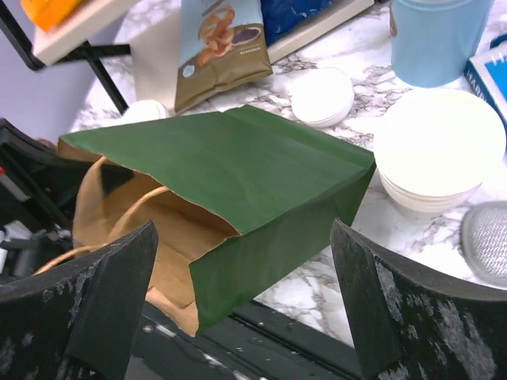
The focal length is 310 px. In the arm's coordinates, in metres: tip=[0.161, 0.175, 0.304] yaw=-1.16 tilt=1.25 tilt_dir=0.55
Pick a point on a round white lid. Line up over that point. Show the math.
Round white lid: at (439, 142)
Going straight down, the gripper lands at: (342, 277)
Error right in the picture ≈ 0.111 m
Error up in the picture ≈ 0.085 m
Picture right, in the arm's axes = (cos(yaw), sin(yaw)) = (cos(-1.16), sin(-1.16)) = (0.399, -0.917)
Picture up, in the arm's axes = (-sin(yaw), cos(yaw)) = (0.917, 0.399)
Move = error right · picture right + error up · picture up = 0.111 · (0.399, -0.917) + 0.085 · (0.917, 0.399) = (0.122, -0.068) m
New position = tip + move = (0.161, 0.175) + (0.122, -0.068) = (0.283, 0.107) m
Length of the move = √(0.122² + (-0.068)²) = 0.140 m
Lined up already (within 0.02 m)? 0.140 ≥ 0.02, so no
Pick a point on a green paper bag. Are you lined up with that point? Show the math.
Green paper bag: at (247, 186)
Going straight down, the gripper lands at: (342, 277)
Error right in the picture ≈ -0.036 m
Error up in the picture ≈ 0.058 m
Picture right, in the arm's axes = (cos(yaw), sin(yaw)) = (cos(-1.16), sin(-1.16)) = (0.399, -0.917)
Picture up, in the arm's axes = (-sin(yaw), cos(yaw)) = (0.917, 0.399)
Move = error right · picture right + error up · picture up = -0.036 · (0.399, -0.917) + 0.058 · (0.917, 0.399) = (0.039, 0.056) m
New position = tip + move = (0.161, 0.175) + (0.039, 0.056) = (0.200, 0.231) m
Length of the move = √(0.039² + 0.056²) = 0.068 m
Lined up (within 0.02 m)? 0.068 ≥ 0.02, so no
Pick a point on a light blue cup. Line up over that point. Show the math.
Light blue cup: at (439, 35)
Going straight down, the gripper lands at: (342, 277)
Error right in the picture ≈ 0.150 m
Error up in the picture ≈ 0.247 m
Picture right, in the arm's axes = (cos(yaw), sin(yaw)) = (cos(-1.16), sin(-1.16)) = (0.399, -0.917)
Picture up, in the arm's axes = (-sin(yaw), cos(yaw)) = (0.917, 0.399)
Move = error right · picture right + error up · picture up = 0.150 · (0.399, -0.917) + 0.247 · (0.917, 0.399) = (0.286, -0.039) m
New position = tip + move = (0.161, 0.175) + (0.286, -0.039) = (0.447, 0.136) m
Length of the move = √(0.286² + (-0.039)²) = 0.289 m
Lined up already (within 0.02 m)? 0.289 ≥ 0.02, so no
